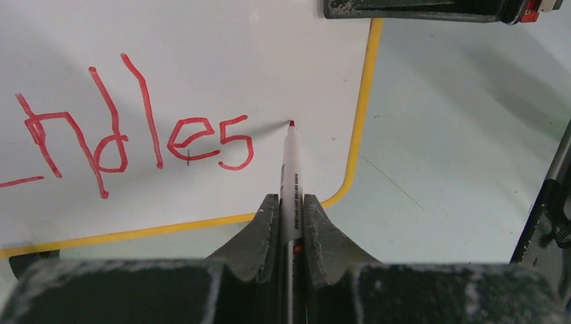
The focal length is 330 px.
Question: Does the surface at (328, 170) lie farther from the camera than the surface at (27, 48)?
Answer: yes

Question: Of the surface at (255, 5) and the surface at (257, 243), which sits deeper in the scene?
Answer: surface at (255, 5)

Question: depth check: the surface at (141, 25) beyond the surface at (475, 110)?
Answer: no

Question: does the surface at (38, 5) sit further than 30 centimeters away from the lens
Answer: no

Question: How far is it from the surface at (38, 5) over to the surface at (255, 5)? (Unit: cm) Roughly is fine. Just the number.
Answer: 9

Question: Estimate how far the surface at (475, 110) lies from the surface at (141, 25) in the physical scene. (Unit: cm) Roughly is fine. Just the number.
Answer: 30

